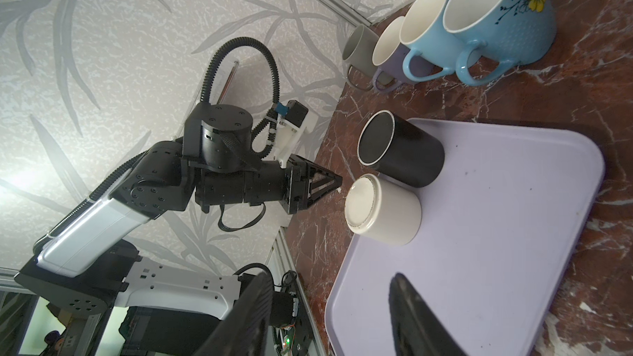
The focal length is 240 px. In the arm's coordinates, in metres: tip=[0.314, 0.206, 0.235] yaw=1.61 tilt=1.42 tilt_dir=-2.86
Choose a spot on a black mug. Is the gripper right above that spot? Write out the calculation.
Black mug: pixel (397, 148)
Spot straight below the gripper: (575, 342)
Error right in the picture ~ -0.040 m
Error up in the picture ~ 0.187 m
Picture right, in the arm's axes = (cos(yaw), sin(yaw)) = (cos(1.61), sin(1.61)) = (-0.039, 0.999)
Picture up, in the arm's axes = (-sin(yaw), cos(yaw)) = (-0.999, -0.039)
Move = error right * picture right + error up * picture up = -0.040 * (-0.039, 0.999) + 0.187 * (-0.999, -0.039) = (-0.185, -0.047) m
New position = tip + move = (0.314, 0.206) + (-0.185, -0.047) = (0.129, 0.159) m
Length of the move = sqrt((-0.185)**2 + (-0.047)**2) = 0.191 m
Lined up (within 0.02 m)? 0.191 >= 0.02, so no
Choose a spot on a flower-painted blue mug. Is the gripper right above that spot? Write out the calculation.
Flower-painted blue mug: pixel (499, 11)
Spot straight below the gripper: (575, 342)
Error right in the picture ~ 0.122 m, after correcting for the viewing angle (in raw pixels, the point is left of the landing spot)
Error up in the picture ~ 0.211 m
Picture right, in the arm's axes = (cos(yaw), sin(yaw)) = (cos(1.61), sin(1.61)) = (-0.039, 0.999)
Picture up, in the arm's axes = (-sin(yaw), cos(yaw)) = (-0.999, -0.039)
Move = error right * picture right + error up * picture up = 0.122 * (-0.039, 0.999) + 0.211 * (-0.999, -0.039) = (-0.216, 0.114) m
New position = tip + move = (0.314, 0.206) + (-0.216, 0.114) = (0.098, 0.320) m
Length of the move = sqrt((-0.216)**2 + 0.114**2) = 0.244 m
Lined up (within 0.02 m)? 0.244 >= 0.02, so no
